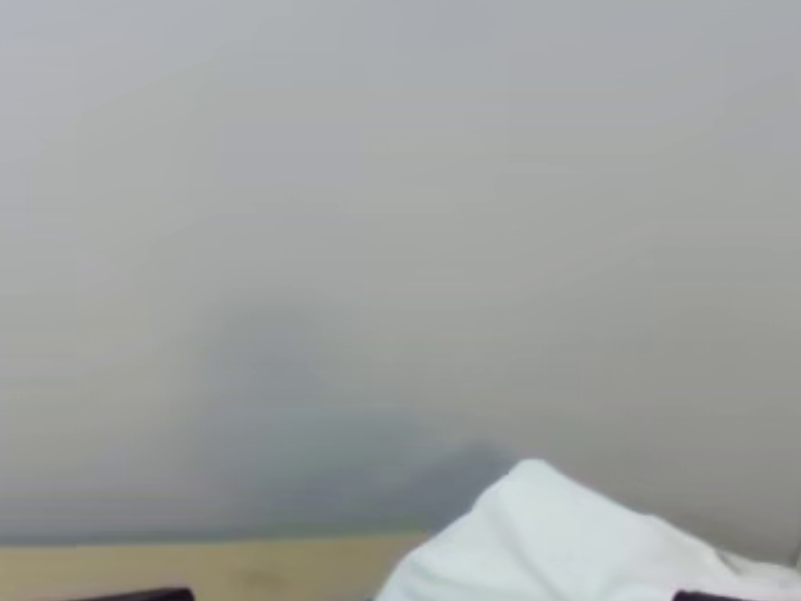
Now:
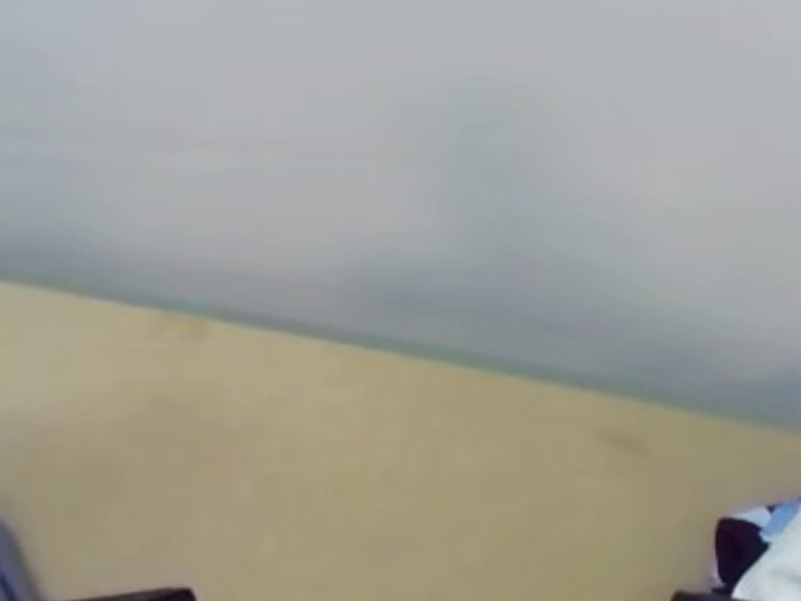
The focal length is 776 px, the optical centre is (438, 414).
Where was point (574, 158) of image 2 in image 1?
[157, 343]
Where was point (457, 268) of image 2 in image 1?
[95, 461]
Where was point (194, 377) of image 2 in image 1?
out of view
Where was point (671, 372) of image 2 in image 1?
[311, 506]
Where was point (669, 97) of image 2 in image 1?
[219, 269]
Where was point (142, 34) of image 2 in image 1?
out of view
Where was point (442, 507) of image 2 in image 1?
out of view
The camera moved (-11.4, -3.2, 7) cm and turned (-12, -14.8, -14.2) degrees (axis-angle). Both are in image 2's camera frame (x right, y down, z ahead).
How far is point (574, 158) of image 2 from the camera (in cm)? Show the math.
In image 1: (157, 343)
Lens distortion: too large to triangulate
Depth ~ 45.2 cm
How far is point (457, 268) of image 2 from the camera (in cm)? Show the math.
In image 1: (95, 461)
Lens distortion: too large to triangulate
Depth ~ 52.1 cm
